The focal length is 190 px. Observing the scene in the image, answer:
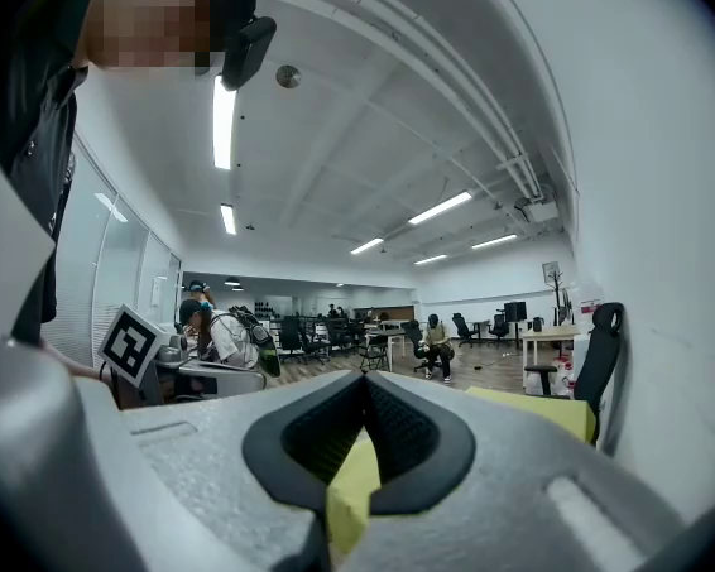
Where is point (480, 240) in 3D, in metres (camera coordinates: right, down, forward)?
(3.666, -1.342, 4.901)

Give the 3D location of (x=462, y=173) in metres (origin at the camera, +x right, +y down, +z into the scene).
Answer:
(1.888, -2.026, 2.796)

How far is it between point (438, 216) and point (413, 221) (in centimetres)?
153.7

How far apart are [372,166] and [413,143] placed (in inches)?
32.03

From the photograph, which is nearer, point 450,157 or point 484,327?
point 450,157

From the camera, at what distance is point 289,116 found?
1925mm

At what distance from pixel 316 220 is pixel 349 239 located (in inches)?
44.61

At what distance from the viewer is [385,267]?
6582 mm

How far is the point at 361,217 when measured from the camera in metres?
4.605

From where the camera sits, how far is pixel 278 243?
4947 mm

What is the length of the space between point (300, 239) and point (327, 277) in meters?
1.373

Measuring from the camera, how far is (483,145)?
2.127 meters

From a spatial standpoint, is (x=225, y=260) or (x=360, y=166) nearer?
(x=360, y=166)

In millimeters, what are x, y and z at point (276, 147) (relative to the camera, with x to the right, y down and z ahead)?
(-1293, -2139, 2411)

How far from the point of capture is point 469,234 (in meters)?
4.806

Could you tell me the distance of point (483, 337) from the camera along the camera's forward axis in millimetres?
5370

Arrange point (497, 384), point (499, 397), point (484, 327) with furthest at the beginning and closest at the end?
point (484, 327) > point (497, 384) > point (499, 397)

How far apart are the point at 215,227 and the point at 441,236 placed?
635.4 cm

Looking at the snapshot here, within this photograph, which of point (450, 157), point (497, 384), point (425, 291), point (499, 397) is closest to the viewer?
point (499, 397)

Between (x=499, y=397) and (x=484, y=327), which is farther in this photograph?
(x=484, y=327)

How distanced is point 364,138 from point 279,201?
231.6 centimetres

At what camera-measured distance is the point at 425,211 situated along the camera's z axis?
2.956 meters

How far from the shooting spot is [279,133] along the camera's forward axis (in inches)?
85.55
